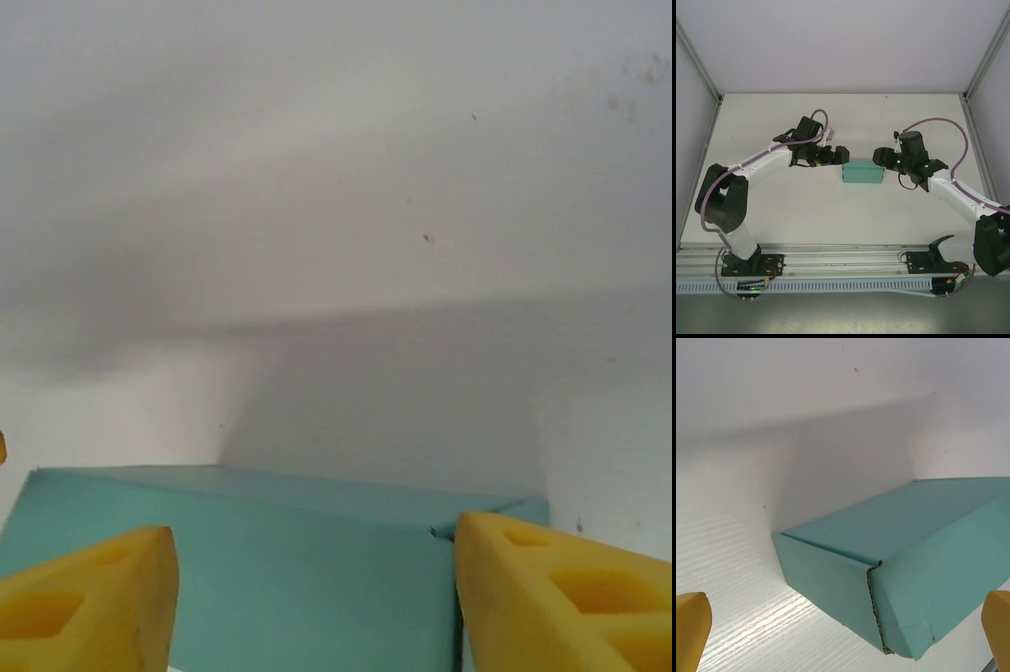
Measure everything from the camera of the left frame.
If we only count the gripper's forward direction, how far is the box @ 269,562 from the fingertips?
1.3 inches
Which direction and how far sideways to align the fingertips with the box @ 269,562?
0.3 inches to the left
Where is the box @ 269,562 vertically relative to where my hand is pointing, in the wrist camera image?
1.6 inches down
